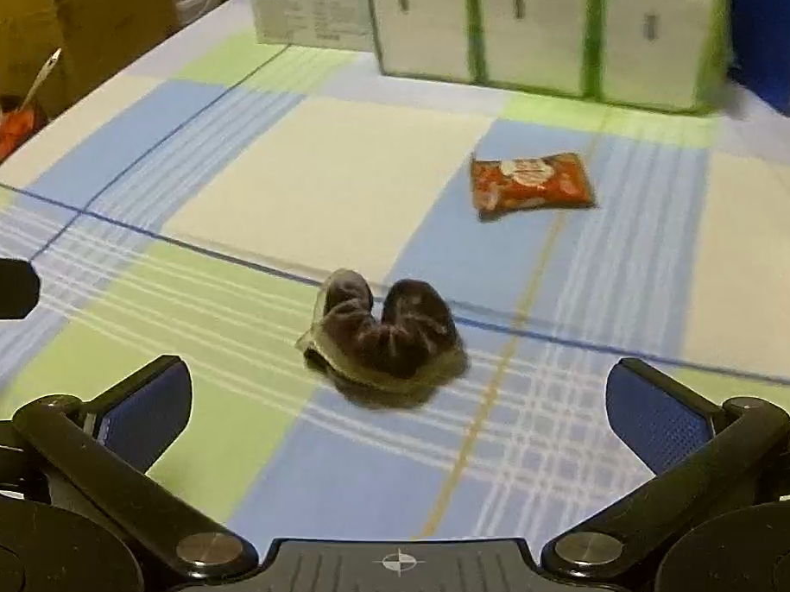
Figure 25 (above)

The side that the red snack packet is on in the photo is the right.
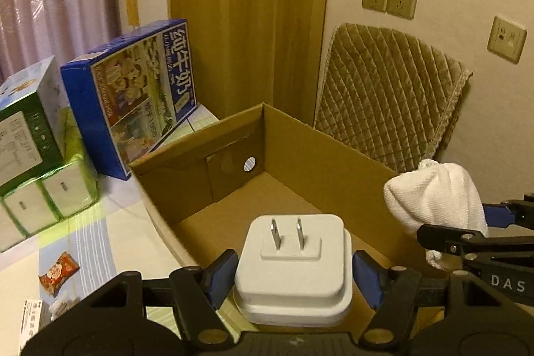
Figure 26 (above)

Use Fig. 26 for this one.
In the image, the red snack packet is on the left.
